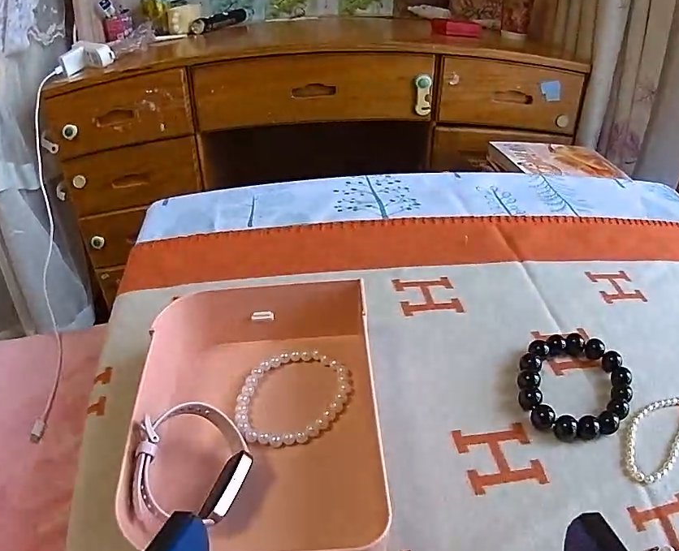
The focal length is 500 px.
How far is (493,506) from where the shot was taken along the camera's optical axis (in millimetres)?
236

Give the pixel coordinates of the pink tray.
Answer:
[374,451]

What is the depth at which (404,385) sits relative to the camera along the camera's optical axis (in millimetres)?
308

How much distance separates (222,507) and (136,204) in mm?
1021

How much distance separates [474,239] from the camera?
0.443 metres

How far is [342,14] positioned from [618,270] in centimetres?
125.9

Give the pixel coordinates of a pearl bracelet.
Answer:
(295, 398)

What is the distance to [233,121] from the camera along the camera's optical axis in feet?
3.329

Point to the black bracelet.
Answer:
(574, 383)

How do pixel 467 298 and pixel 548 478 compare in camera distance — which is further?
pixel 467 298

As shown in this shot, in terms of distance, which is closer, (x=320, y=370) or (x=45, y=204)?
(x=320, y=370)

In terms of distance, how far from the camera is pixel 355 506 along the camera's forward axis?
0.240 metres

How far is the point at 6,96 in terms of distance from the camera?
91.6 cm

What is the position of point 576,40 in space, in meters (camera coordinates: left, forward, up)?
(-0.527, 0.995, 0.588)

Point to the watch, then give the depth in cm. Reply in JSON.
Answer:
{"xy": [189, 451], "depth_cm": 27.1}

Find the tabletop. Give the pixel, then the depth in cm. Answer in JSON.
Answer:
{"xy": [464, 258], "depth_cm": 42.0}

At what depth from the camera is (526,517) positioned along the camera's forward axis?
229 mm

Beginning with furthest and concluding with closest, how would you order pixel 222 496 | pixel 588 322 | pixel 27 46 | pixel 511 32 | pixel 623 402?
pixel 511 32, pixel 27 46, pixel 588 322, pixel 623 402, pixel 222 496

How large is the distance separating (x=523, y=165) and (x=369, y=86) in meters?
0.361

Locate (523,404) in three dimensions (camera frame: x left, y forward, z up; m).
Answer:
(-0.113, 0.285, -0.077)

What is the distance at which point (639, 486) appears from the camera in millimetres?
237

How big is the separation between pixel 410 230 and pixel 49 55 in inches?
43.83
